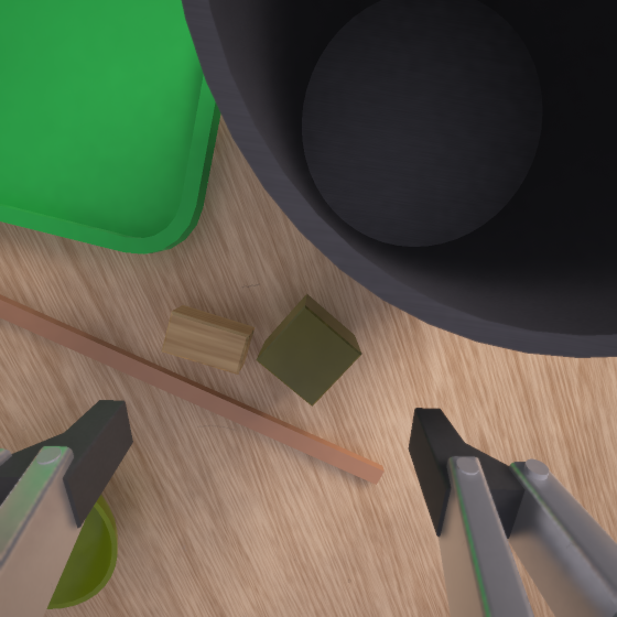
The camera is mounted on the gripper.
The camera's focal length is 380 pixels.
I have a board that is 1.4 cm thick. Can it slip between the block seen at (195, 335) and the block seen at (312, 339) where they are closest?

Nope

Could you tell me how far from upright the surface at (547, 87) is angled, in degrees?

11

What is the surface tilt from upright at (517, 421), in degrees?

90

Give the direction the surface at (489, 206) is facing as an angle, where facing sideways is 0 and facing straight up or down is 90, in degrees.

90

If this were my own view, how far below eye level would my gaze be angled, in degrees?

79

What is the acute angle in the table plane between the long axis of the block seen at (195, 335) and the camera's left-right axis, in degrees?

17

